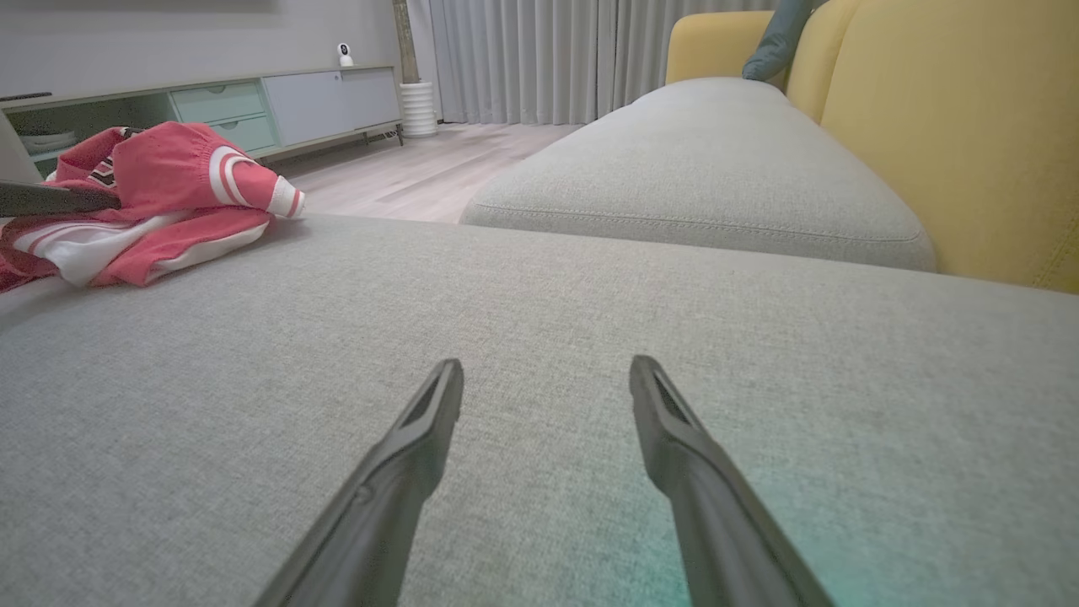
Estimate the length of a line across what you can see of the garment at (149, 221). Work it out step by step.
Physical size ≈ 9.8 cm
Edge pixels: (140, 131), (155, 279)
Size in pixels = √((155 - 140)² + (279 - 131)²) = 149 px
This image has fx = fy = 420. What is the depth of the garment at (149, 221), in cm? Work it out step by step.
Depth = focal length · physical size / size in pixels = 420 · 9.8 / 149 = 27.6 cm
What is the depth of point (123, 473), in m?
0.131
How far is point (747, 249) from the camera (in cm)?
43.3
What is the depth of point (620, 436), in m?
0.130
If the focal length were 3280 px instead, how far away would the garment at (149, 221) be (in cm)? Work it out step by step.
Depth = focal length · physical size / size in pixels = 3280 · 9.8 / 149 = 215.7 cm
